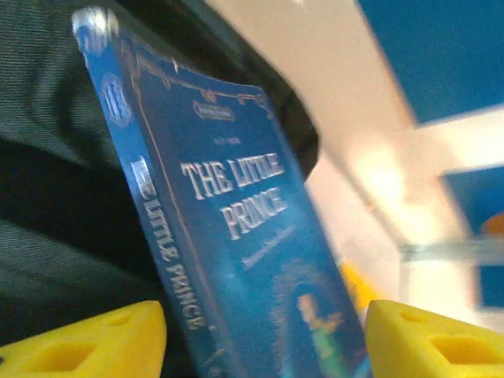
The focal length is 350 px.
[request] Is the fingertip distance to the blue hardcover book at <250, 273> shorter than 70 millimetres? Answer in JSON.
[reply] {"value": true}
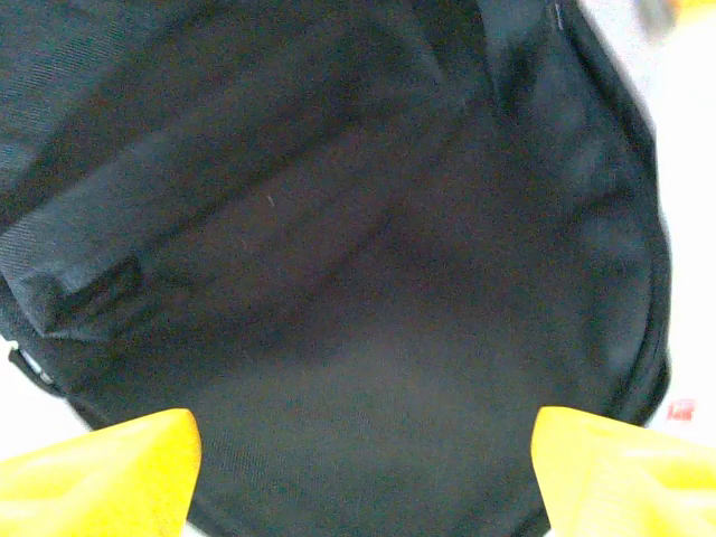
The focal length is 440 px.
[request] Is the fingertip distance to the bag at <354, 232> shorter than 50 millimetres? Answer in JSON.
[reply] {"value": false}
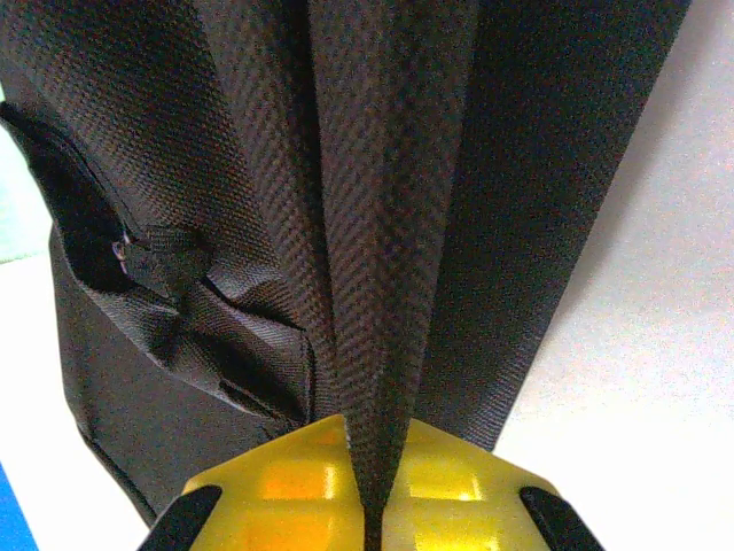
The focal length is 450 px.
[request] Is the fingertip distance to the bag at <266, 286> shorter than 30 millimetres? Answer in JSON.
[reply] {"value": false}
